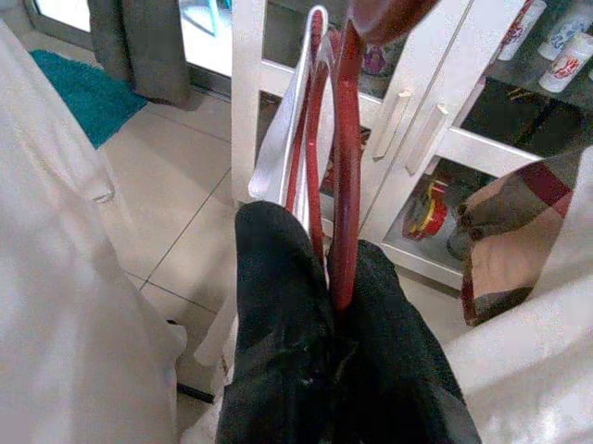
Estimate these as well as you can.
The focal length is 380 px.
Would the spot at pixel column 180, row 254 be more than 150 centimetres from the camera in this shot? No
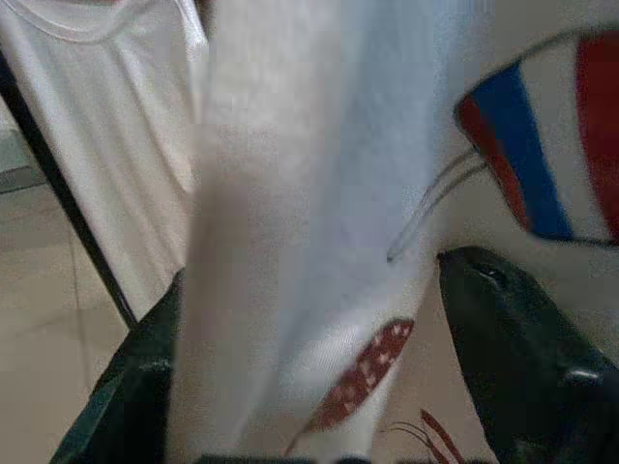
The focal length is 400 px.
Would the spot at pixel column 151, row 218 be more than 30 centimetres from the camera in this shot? Yes
